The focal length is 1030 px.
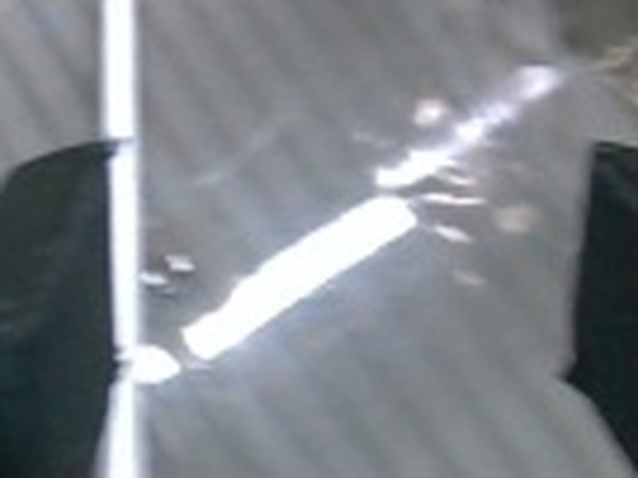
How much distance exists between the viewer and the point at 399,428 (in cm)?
19.5

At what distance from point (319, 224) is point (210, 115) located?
0.033 m

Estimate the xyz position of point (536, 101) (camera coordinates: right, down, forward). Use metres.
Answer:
(0.042, -0.027, 0.200)

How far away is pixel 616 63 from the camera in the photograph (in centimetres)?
17.2

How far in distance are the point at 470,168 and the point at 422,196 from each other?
1.2 cm

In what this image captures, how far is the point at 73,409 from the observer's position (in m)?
0.085

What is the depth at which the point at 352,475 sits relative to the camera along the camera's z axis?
19.1 cm

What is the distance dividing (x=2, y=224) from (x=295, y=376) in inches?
4.56

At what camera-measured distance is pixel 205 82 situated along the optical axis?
217mm

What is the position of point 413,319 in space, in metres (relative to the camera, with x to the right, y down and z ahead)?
(0.018, 0.015, 0.202)

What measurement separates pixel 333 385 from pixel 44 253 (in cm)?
12.0

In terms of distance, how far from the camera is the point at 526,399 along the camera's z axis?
0.199 m

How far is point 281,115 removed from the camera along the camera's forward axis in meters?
0.216

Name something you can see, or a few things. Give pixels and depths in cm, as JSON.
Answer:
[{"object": "thin white stick", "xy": [120, 35], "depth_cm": 21.9}]

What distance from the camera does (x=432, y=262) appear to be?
207 mm
